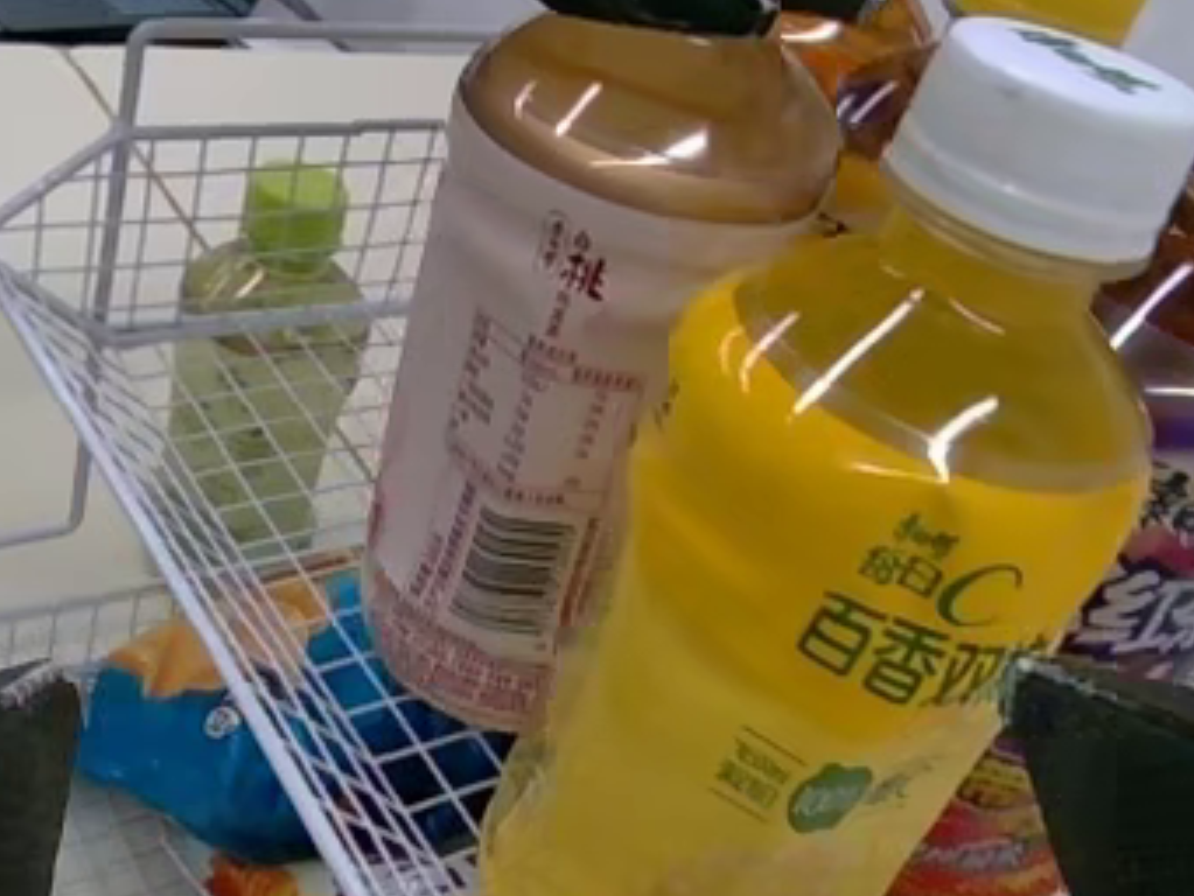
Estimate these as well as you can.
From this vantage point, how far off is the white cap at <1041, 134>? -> 14.3 centimeters
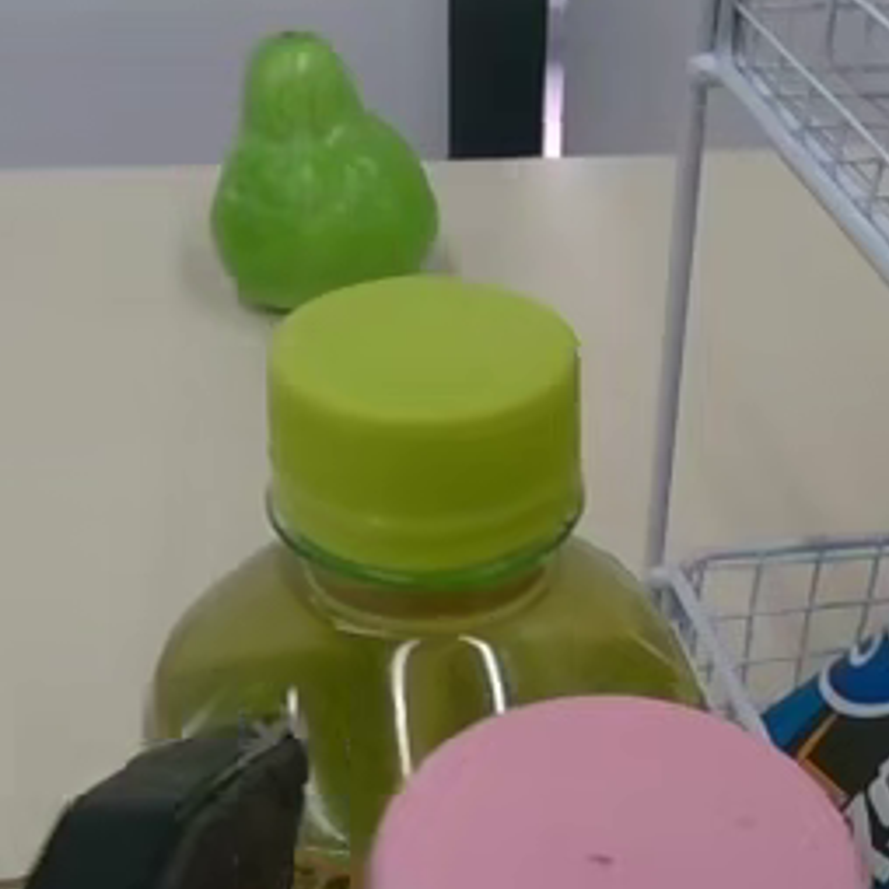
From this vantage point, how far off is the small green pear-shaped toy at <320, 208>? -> 43.0 centimeters
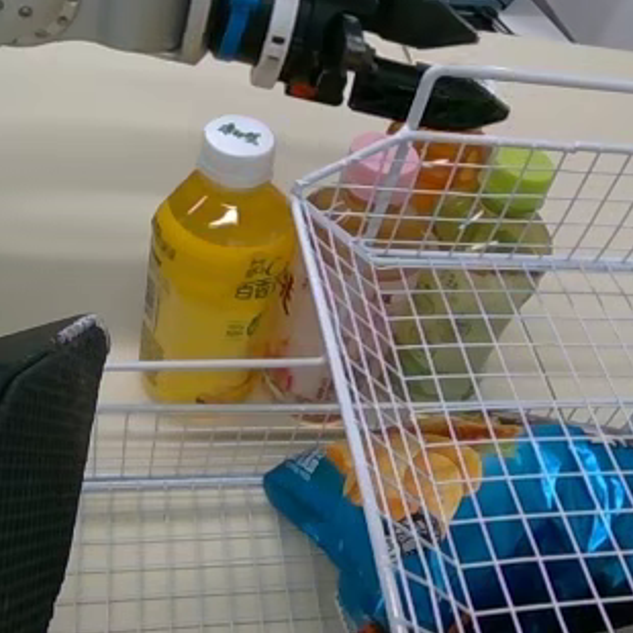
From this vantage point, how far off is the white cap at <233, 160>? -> 29.7 centimeters
